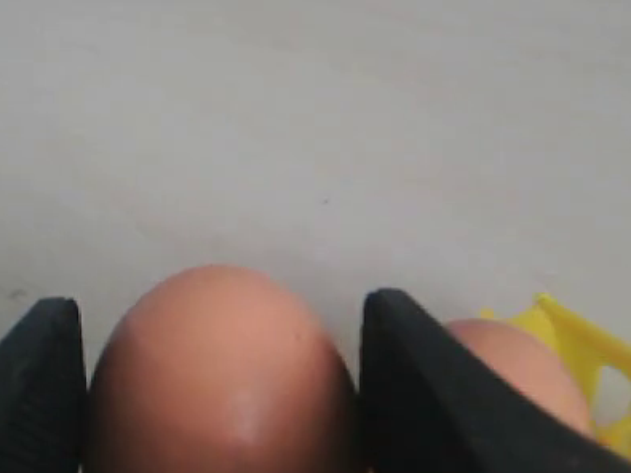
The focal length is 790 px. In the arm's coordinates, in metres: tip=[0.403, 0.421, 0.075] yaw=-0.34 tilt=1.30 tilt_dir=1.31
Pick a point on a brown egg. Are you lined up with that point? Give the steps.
Brown egg: pixel (227, 401)
Spot straight below the gripper: (220, 352)
Error right in the picture ≈ 0.003 m
Error up in the picture ≈ -0.015 m
Picture right, in the arm's axes = (cos(yaw), sin(yaw)) = (cos(-0.34), sin(-0.34)) = (0.943, -0.333)
Picture up, in the arm's axes = (-sin(yaw), cos(yaw)) = (0.333, 0.943)
Move = error right × picture right + error up × picture up = 0.003 × (0.943, -0.333) + (-0.015) × (0.333, 0.943) = (-0.002, -0.015) m
New position = tip + move = (0.403, 0.421) + (-0.002, -0.015) = (0.401, 0.406) m
Length of the move = √((-0.002)² + (-0.015)²) = 0.015 m
Lined up (within 0.02 m)? 0.015 < 0.02, so yes
